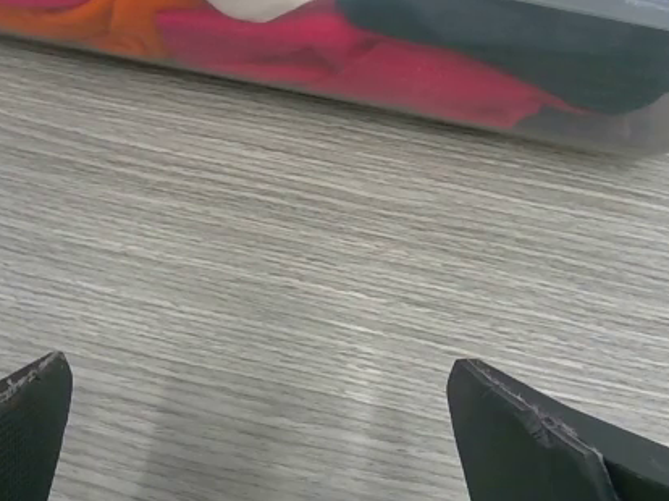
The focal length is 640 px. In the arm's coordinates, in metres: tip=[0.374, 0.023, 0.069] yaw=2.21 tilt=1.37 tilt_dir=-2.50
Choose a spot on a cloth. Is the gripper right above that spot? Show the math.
Cloth: pixel (115, 23)
Where the gripper would land: (267, 437)
Error right in the image: about -0.055 m
Error up in the image: about 0.139 m
Image right, in the arm's axes = (cos(yaw), sin(yaw)) = (cos(2.21), sin(2.21)) = (-0.597, 0.803)
Image up, in the arm's axes = (-sin(yaw), cos(yaw)) = (-0.803, -0.597)
Move = error right * image right + error up * image up = -0.055 * (-0.597, 0.803) + 0.139 * (-0.803, -0.597) = (-0.079, -0.127) m
Goal = tip + move = (0.374, 0.023) + (-0.079, -0.127) = (0.295, -0.104) m
Length of the move = sqrt((-0.079)^2 + (-0.127)^2) = 0.150 m
Lined up (within 0.02 m)? 0.150 >= 0.02, so no
